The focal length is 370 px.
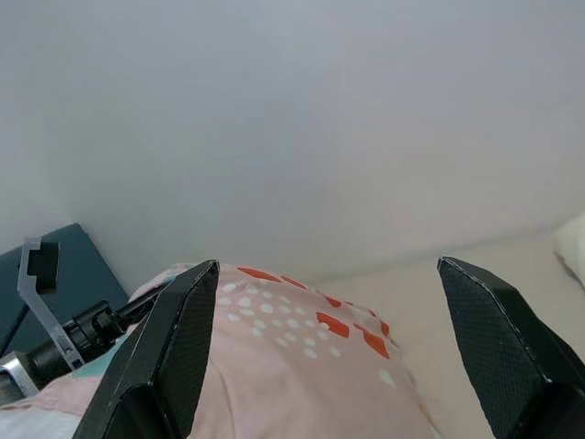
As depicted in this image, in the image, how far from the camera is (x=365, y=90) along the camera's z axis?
0.780 meters

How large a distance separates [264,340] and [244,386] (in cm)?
6.9

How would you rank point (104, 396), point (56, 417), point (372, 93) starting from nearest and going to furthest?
1. point (104, 396)
2. point (56, 417)
3. point (372, 93)

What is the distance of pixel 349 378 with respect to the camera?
0.378 m

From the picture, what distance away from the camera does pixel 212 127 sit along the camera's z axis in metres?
0.876

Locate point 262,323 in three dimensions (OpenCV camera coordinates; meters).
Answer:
(-0.032, 0.112, 0.405)

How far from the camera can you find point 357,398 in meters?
0.351

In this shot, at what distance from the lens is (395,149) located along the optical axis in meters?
0.795

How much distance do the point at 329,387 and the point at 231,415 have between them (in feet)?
0.337

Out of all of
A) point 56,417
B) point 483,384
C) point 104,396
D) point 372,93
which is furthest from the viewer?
point 372,93

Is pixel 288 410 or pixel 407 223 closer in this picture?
pixel 288 410

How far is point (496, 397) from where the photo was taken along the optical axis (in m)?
0.081

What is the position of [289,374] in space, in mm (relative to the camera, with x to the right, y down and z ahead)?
(-3, 139, 336)

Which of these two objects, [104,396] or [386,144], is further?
[386,144]

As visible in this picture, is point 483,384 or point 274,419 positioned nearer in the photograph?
point 483,384

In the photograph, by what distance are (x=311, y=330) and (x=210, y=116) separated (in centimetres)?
61.3

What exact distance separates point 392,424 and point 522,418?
319 mm

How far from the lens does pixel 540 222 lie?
2.537 ft

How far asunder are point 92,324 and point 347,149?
63.2cm

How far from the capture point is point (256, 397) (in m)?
0.302

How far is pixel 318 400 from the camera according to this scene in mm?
320

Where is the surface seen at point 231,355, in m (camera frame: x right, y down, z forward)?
(-0.056, 0.124, 0.340)

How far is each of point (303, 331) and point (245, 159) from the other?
0.550 meters
